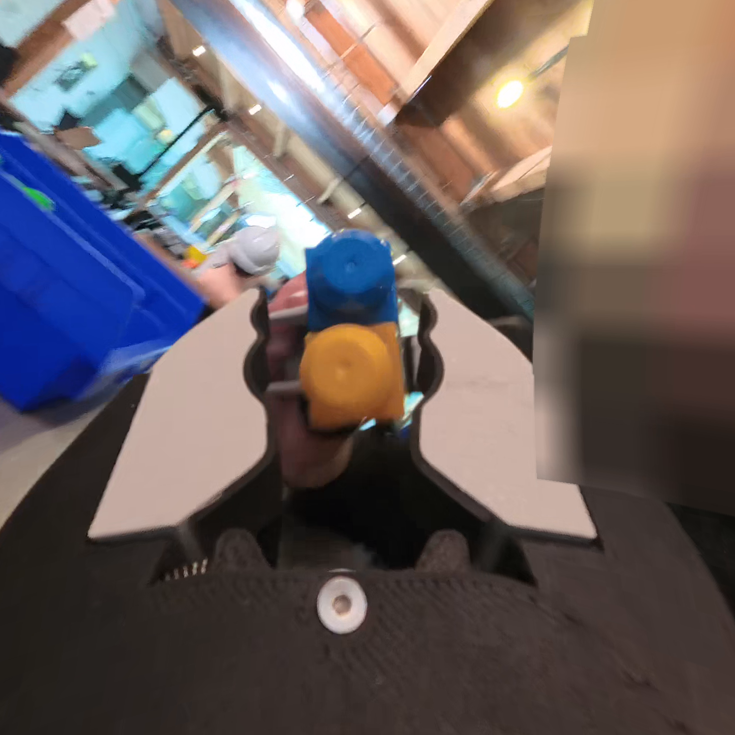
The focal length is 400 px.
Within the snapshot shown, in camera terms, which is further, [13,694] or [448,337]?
[448,337]

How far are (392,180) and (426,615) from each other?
466.9cm

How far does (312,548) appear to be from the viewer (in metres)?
0.386

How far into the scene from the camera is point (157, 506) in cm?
6.5

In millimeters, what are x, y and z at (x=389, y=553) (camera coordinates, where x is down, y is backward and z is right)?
(176, -411, 20)

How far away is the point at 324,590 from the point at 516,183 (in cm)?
389.5

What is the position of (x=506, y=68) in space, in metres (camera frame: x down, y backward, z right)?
(-2.316, -2.925, 1.069)

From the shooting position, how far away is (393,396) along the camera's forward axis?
133mm

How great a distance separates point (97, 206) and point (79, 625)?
1.479 feet

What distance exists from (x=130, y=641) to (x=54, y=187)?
0.483 m

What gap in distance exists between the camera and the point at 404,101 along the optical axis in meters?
3.405

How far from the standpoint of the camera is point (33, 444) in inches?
8.68

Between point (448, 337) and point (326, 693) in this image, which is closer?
point (326, 693)

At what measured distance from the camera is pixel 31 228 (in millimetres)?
203

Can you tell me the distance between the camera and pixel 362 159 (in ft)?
13.515

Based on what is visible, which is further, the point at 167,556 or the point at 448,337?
the point at 448,337

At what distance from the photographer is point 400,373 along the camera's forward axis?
0.450ft

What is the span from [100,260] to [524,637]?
0.250m

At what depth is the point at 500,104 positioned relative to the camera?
2985 mm

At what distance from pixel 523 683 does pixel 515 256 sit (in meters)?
4.858

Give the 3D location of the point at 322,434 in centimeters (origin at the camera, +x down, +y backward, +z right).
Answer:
(3.4, -21.6, -2.4)
